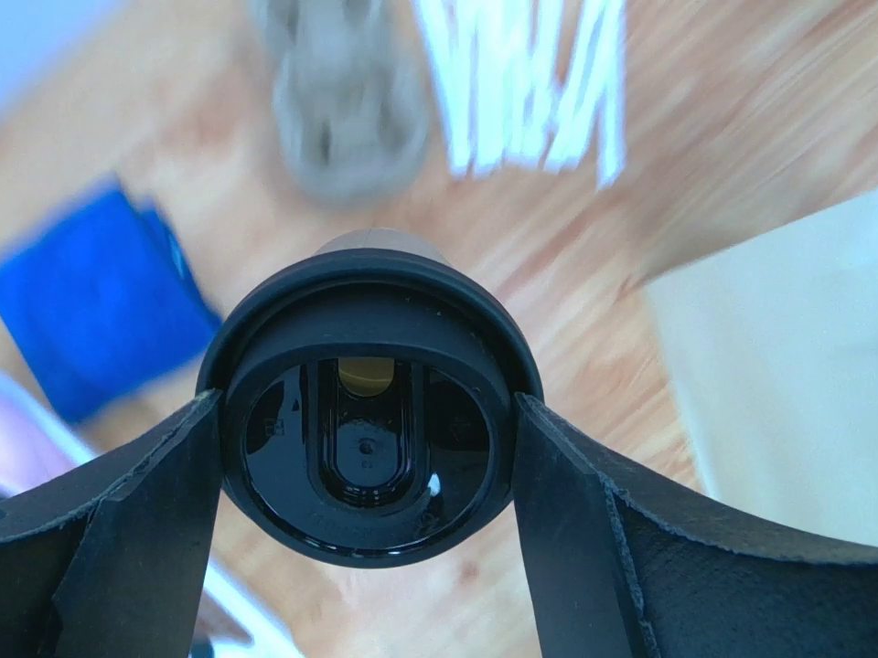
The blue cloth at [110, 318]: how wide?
0.157 m
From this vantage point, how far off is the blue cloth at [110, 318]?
0.484 m
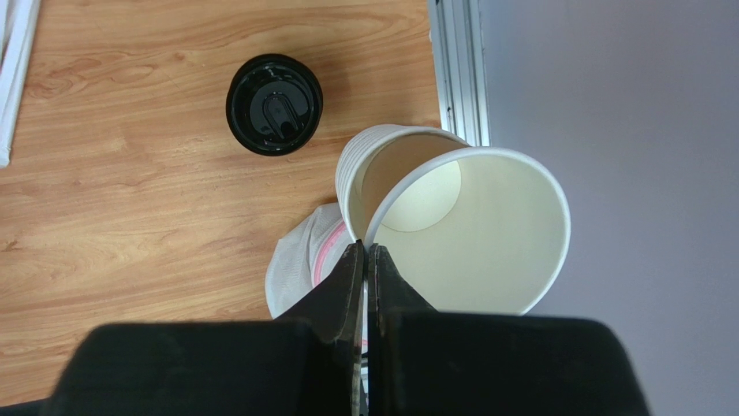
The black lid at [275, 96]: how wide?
0.087 m
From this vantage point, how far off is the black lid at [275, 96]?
0.362 m
